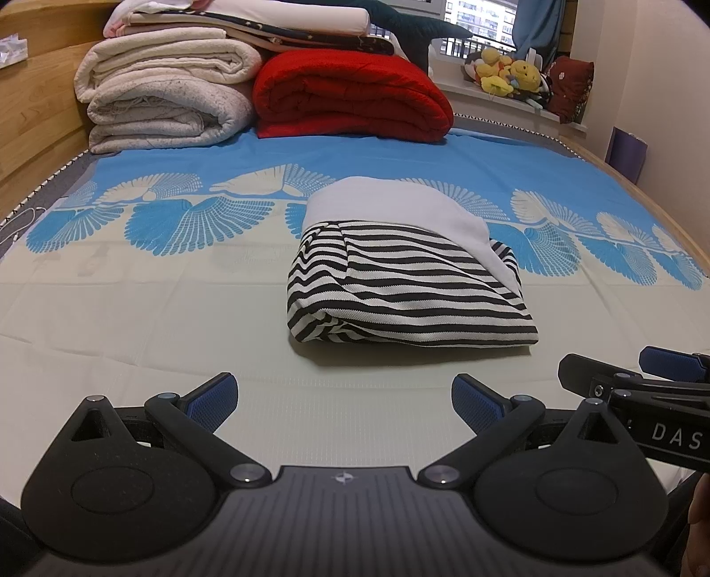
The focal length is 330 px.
depth of the red quilt near (351, 93)
(in centimeters)
Answer: 74.6cm.
What's the camera depth reading for the bed sheet near (133, 311)? (in centimeters)
Answer: 33.9cm.
Report the point-to-point distance between the bed sheet near (133, 311) and the red quilt near (351, 93). (in centimeters)
Answer: 73.1cm.
Say how far the spot at (368, 332) is from the spot at (424, 422). (in centimeters)
Answer: 9.6cm.
The spot at (303, 369) is how far from the spot at (156, 353)? (in centimeters)
Answer: 15.9cm.
